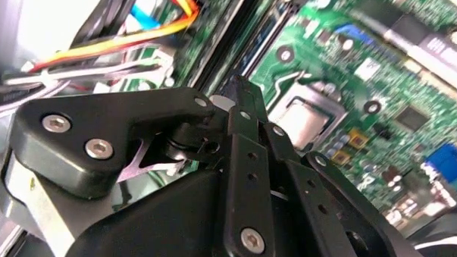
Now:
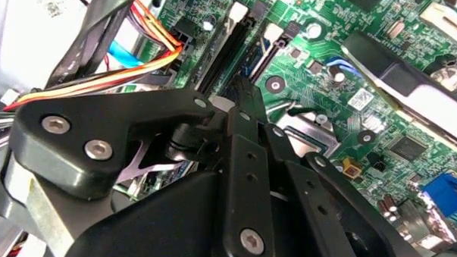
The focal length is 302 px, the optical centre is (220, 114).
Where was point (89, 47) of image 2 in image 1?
[114, 6]
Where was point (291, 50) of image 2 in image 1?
[300, 20]
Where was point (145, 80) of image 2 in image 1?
[163, 42]
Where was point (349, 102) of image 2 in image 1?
[356, 72]
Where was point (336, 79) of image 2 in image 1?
[344, 47]
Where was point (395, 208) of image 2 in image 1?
[399, 178]
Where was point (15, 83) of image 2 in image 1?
[32, 58]
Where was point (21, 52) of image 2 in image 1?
[39, 25]
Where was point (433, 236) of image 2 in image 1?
[436, 203]
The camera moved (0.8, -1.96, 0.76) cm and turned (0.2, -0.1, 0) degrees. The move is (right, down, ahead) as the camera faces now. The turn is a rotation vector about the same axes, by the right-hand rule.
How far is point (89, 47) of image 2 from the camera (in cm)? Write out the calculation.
Match in image 1: (114, 6)
Lens distortion: small
Without the rotation = (114, 6) rotated by (-0.2, 0.1, 0) degrees = (115, 7)
Shift in y = 7 − 47 = -40 px
Pixels from centre = 7 − 114 = -107 px
Depth = (focal length × move down − pixels from centre × move ahead) ÷ shift = (302 × (-1.96) − (-107) × 0.76) ÷ (-40) = (-591.92 − (-81.32)) ÷ (-40) = -510.6 ÷ (-40) = 12.8 cm
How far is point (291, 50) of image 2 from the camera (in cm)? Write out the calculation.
Match in image 1: (300, 20)
Lens distortion: small
Without the rotation = (300, 20) rotated by (-0.2, 0.1, 0) degrees = (300, 21)
Shift in y = 21 − 50 = -29 px
Pixels from centre = 21 − 114 = -93 px
Depth = (focal length × move down − pixels from centre × move ahead) ÷ shift = (302 × (-1.96) − (-93) × 0.76) ÷ (-29) = (-591.92 − (-70.68)) ÷ (-29) = -521.24 ÷ (-29) = 18.0 cm
